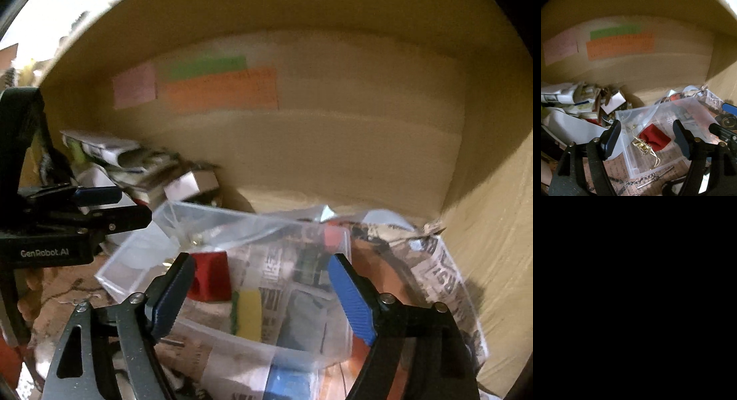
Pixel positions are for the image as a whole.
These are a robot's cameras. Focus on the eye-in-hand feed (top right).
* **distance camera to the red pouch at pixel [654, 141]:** 22.9 cm
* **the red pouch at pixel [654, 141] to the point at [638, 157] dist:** 6.3 cm
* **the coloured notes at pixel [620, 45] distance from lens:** 23.7 cm
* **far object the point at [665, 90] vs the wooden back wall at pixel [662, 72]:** the point at [665, 90]
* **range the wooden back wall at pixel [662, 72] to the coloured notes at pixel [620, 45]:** 17.9 cm
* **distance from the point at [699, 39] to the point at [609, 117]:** 44.6 cm
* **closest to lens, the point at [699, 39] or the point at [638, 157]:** the point at [638, 157]
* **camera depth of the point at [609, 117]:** 27.2 cm
